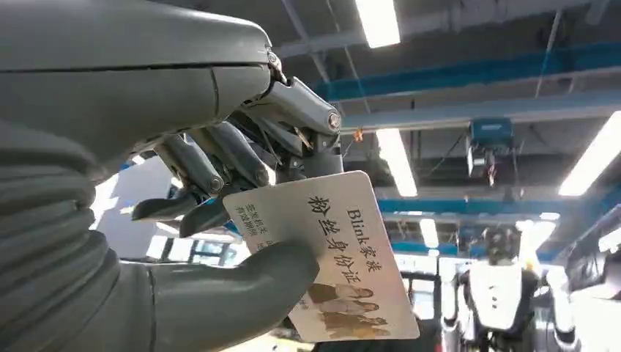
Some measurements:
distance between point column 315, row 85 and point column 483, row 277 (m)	2.1
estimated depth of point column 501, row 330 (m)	1.7
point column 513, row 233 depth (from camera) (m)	2.0
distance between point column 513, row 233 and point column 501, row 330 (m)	0.6
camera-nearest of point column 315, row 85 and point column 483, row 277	point column 483, row 277
